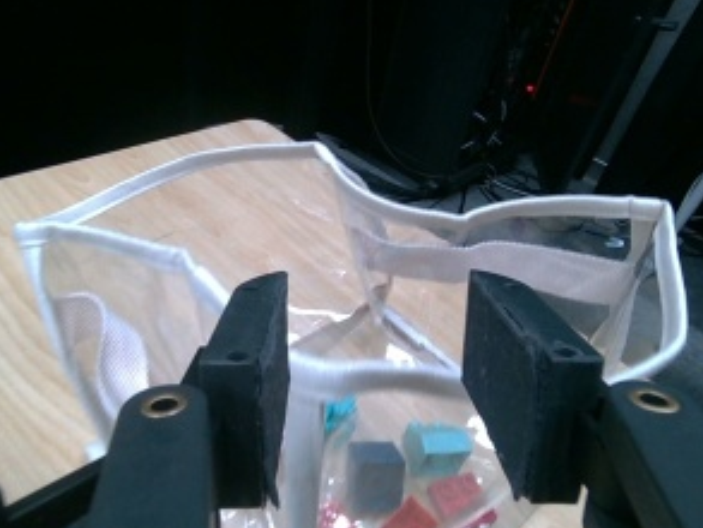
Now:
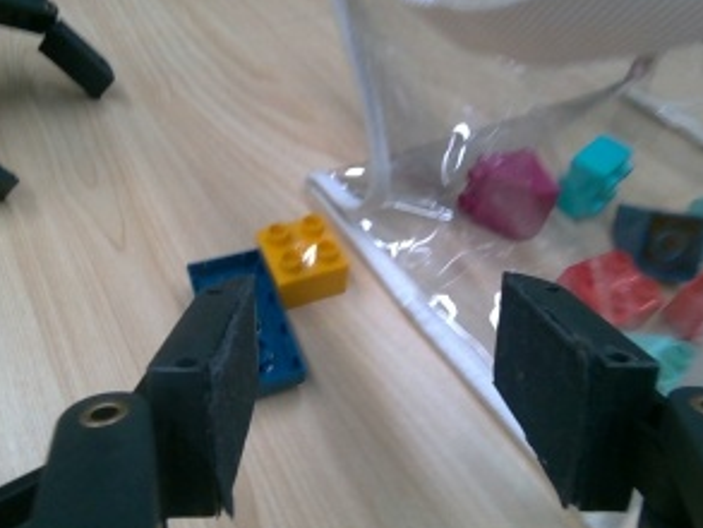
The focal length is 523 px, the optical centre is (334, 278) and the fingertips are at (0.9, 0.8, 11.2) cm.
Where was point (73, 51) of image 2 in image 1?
out of view
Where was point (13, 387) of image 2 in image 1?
out of view
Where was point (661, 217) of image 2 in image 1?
[369, 464]
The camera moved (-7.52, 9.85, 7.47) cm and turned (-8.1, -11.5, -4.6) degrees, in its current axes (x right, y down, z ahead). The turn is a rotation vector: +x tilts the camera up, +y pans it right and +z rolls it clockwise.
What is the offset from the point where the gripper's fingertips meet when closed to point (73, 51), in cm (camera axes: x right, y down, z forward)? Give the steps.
Match in image 1: out of view, so can't triangulate
Depth by eye ~ 28.8 cm
Right of the camera ~ -14.5 cm
Down from the camera ~ -12.6 cm
Offset = (right, down, depth) - fingertips = (-14.5, -12.6, 28.8) - (0.9, 0.8, 11.2) = (-15.4, -13.4, 17.6) cm
Between the fingers? no
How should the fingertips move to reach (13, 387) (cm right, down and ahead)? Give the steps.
Match in image 1: out of view, so can't triangulate
Depth by eye ~ 19.3 cm
Right of the camera ~ -12.0 cm
Down from the camera ~ 4.1 cm
Offset = (right, down, depth) - fingertips = (-12.0, 4.1, 19.3) - (0.9, 0.8, 11.2) = (-12.9, 3.3, 8.1) cm
Between the fingers? no
